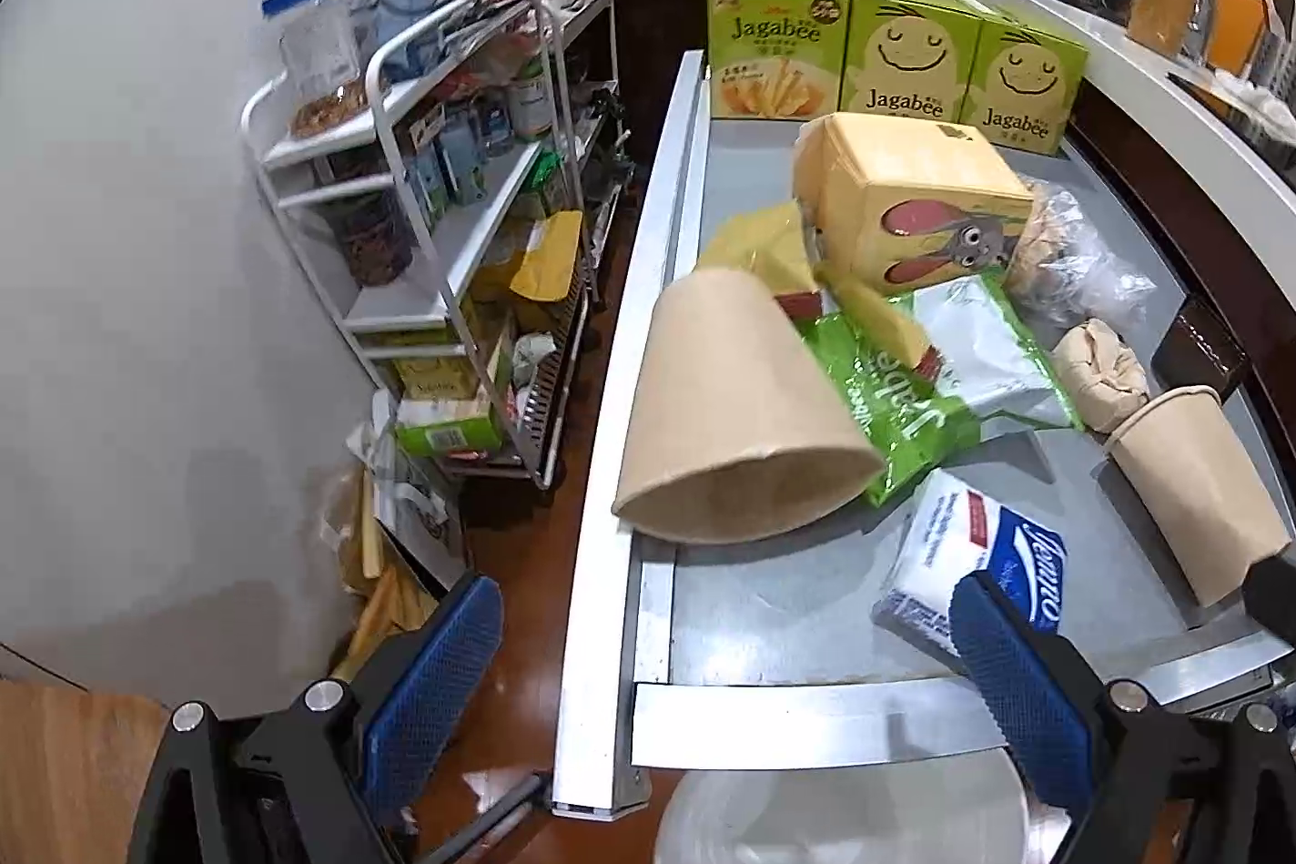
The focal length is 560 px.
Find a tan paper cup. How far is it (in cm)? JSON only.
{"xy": [745, 445], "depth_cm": 15.8}
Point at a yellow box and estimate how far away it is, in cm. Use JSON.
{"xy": [912, 202], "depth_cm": 21.5}
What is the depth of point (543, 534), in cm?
95.9
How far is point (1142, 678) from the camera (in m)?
0.153
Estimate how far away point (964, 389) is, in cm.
20.0
